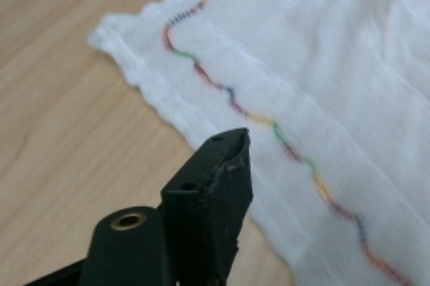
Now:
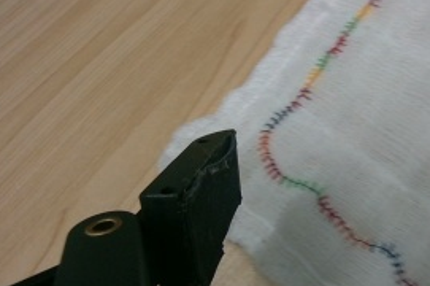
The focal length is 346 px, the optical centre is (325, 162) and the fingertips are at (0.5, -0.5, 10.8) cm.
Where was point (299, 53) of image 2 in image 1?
out of view
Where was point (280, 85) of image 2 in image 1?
[185, 0]
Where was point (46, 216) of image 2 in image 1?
[11, 138]
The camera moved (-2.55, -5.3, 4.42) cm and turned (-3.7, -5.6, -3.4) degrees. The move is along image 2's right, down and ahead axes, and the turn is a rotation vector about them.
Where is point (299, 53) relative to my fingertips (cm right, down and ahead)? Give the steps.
In image 1: out of view, so can't triangulate
Estimated depth ≈ 15.6 cm
Right of the camera = (x - centre x) · depth / focal length = (299 - 325) · 15.6 / 346 = -1.2 cm
Down from the camera = (y - centre y) · depth / focal length = (53 - 162) · 15.6 / 346 = -4.9 cm
From the fingertips = (right, down, depth) - fingertips = (-1.2, -4.9, 15.6) - (0.5, -0.5, 10.8) = (-1.7, -4.4, 4.8) cm
Would closing now pinch that exact spot? no
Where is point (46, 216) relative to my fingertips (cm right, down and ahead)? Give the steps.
In image 1: (11, 138)
Lens distortion: small
With the camera's turn undone = (11, 138) rotated by (3.7, 5.6, 3.4) degrees = (68, 102)
Disparity in y = 102 - 216 = -114 px
Pixels from centre = 102 - 162 = -60 px
Depth = (focal length · move down - pixels from centre · move ahead) / disparity = (346 · (-5.3) - (-60) · 4.42) / (-114) = (-1833.8 - (-265.2)) / (-114) = -1568.6 / (-114) = 13.8 cm
Right of the camera ≈ -11.3 cm
Down from the camera ≈ 2.2 cm
From the fingertips = (right, down, depth) - fingertips = (-11.3, 2.2, 13.8) - (0.5, -0.5, 10.8) = (-11.8, 2.7, 3.0) cm
Would closing now pinch that exact spot? no
